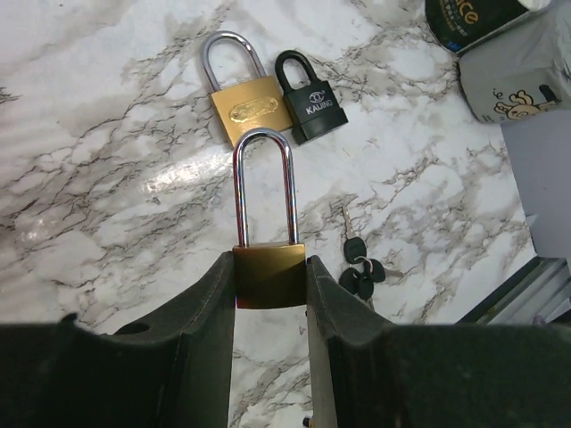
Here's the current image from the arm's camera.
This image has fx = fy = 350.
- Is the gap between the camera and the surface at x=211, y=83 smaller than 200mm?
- no
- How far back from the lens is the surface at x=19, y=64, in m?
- It's about 0.247m away.
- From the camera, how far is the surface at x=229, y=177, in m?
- 0.317m.
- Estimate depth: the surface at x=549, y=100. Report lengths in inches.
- Around 16.3in.
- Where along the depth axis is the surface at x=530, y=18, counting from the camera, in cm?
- Estimated at 40.1cm.
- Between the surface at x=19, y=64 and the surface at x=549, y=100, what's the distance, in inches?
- Roughly 20.9in.
